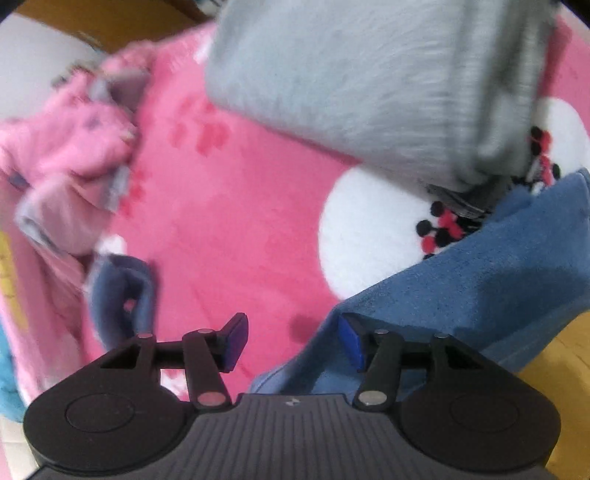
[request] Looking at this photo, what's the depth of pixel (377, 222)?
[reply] The depth is 180 millimeters.
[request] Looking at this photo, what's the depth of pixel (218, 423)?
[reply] The depth is 50 millimeters.
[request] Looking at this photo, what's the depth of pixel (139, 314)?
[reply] The depth is 301 millimeters.
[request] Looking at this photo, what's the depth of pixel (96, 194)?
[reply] The depth is 439 millimeters.
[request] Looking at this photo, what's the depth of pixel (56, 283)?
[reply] The depth is 486 millimeters.
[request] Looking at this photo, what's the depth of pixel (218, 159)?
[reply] The depth is 310 millimeters.
